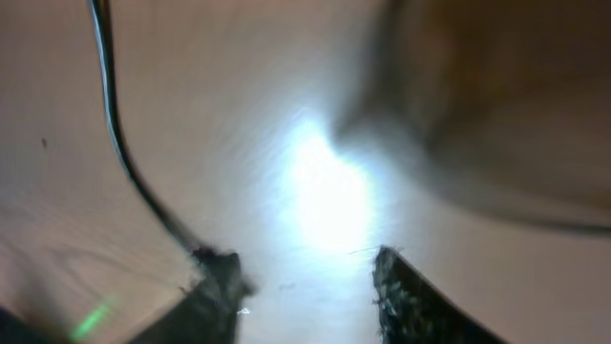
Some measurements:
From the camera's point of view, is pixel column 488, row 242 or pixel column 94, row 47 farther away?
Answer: Pixel column 94, row 47.
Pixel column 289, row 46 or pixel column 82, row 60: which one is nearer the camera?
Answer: Pixel column 289, row 46.
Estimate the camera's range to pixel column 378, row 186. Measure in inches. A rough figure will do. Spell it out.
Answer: Five inches.
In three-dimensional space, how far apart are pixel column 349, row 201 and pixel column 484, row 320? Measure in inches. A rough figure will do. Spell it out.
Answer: Three inches.
